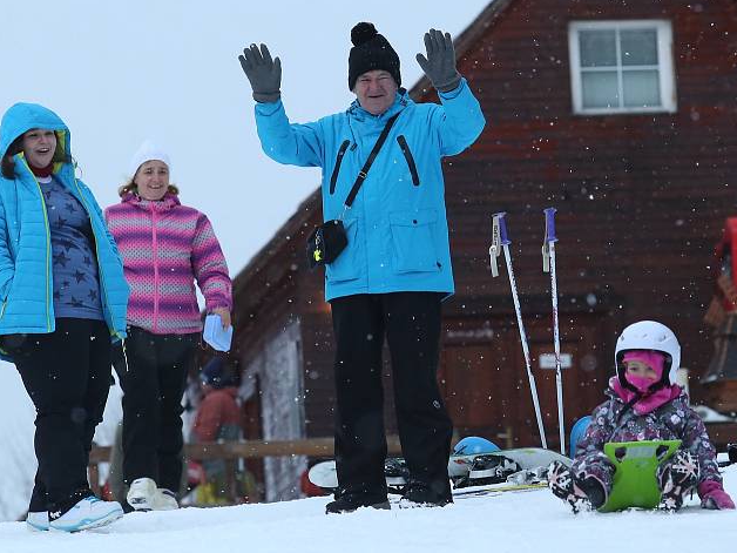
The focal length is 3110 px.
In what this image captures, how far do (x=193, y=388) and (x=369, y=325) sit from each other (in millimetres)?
40045

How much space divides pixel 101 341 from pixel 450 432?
1385mm

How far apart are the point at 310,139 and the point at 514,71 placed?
2064 centimetres

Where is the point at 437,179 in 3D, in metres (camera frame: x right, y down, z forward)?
(0.27, -0.38, 12.17)

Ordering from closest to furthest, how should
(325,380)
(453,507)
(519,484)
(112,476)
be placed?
(453,507)
(519,484)
(112,476)
(325,380)

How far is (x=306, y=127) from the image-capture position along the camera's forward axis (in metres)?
12.4

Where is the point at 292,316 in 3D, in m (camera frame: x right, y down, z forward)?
(-0.80, 0.42, 32.95)

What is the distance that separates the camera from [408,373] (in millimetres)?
11789

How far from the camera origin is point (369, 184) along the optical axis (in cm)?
1198

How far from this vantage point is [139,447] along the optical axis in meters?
14.7

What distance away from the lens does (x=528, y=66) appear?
32.9 metres

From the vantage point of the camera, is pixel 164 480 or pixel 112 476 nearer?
pixel 164 480

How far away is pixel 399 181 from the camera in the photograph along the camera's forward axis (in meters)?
11.9

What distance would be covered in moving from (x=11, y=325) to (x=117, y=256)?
1.11 metres

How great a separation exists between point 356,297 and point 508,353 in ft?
66.7

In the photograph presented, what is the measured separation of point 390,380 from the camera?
3113 cm

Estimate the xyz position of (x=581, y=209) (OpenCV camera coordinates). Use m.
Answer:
(2.25, -0.71, 32.85)

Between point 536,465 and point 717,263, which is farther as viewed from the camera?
point 717,263

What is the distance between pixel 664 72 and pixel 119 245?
1875 centimetres

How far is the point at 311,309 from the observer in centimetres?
3207

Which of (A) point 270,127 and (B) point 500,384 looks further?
(B) point 500,384

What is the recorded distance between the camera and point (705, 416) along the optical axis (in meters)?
31.2

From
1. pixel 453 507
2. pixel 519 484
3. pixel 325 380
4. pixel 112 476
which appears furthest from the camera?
pixel 325 380
